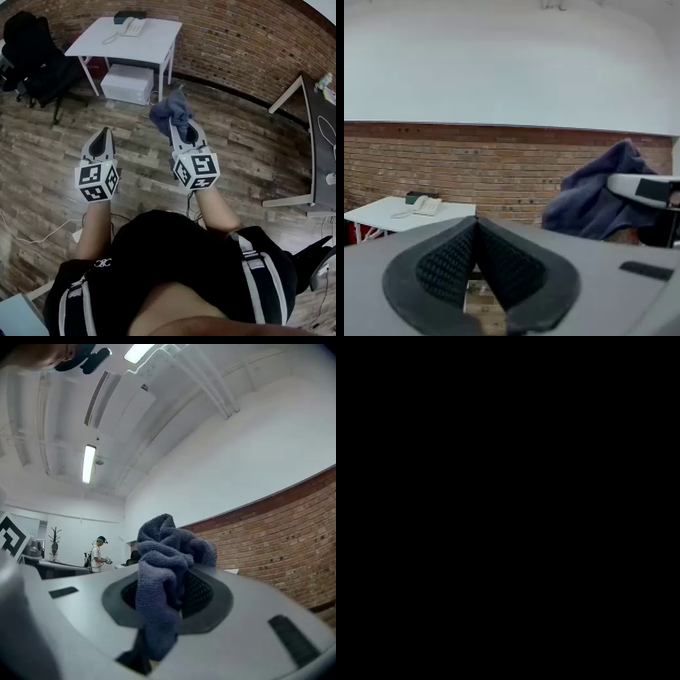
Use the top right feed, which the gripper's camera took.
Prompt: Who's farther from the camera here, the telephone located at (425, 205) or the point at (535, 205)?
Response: The point at (535, 205) is more distant.

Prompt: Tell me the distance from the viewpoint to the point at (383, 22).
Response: Roughly 36.7 inches.

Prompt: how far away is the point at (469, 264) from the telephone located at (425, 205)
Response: It comes to 45.0 inches.

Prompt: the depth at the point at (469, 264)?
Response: 4.1 inches, roughly.

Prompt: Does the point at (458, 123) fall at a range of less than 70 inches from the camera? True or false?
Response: true

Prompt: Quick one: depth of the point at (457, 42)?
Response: That's 44.0 inches.

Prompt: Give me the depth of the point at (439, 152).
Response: It's about 51.1 inches away.

